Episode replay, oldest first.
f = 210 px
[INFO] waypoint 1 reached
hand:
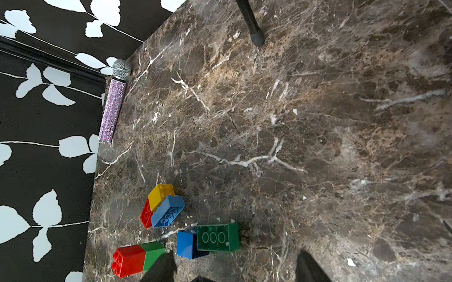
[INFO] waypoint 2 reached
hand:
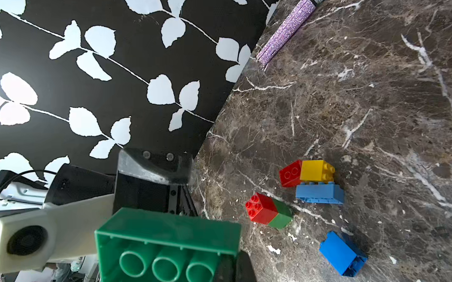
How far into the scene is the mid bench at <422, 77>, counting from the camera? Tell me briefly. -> Somewhere near 11.5 in.
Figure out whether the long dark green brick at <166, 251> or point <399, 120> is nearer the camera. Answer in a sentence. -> The long dark green brick at <166, 251> is in front.
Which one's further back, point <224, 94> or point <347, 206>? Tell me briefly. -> Looks like point <224, 94>.
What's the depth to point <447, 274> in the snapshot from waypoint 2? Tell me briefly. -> 8.3 in, roughly.
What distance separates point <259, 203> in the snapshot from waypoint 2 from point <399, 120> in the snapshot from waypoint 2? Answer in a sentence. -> It's about 9.1 in.
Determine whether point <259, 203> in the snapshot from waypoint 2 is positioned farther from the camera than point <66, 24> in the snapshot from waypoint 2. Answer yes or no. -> No
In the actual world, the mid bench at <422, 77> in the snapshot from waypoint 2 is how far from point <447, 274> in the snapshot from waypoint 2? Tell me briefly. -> 9.1 in
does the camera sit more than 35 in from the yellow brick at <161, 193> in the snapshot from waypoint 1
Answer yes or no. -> No
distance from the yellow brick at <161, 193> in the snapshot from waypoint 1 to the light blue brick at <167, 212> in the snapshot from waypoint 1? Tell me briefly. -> Roughly 1.3 in in a straight line.
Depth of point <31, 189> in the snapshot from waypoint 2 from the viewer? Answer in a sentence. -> The camera is 13.6 in from point <31, 189> in the snapshot from waypoint 2.
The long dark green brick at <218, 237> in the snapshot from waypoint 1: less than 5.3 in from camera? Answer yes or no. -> No
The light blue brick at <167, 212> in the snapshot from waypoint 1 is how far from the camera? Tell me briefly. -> Somewhere near 14.8 in.
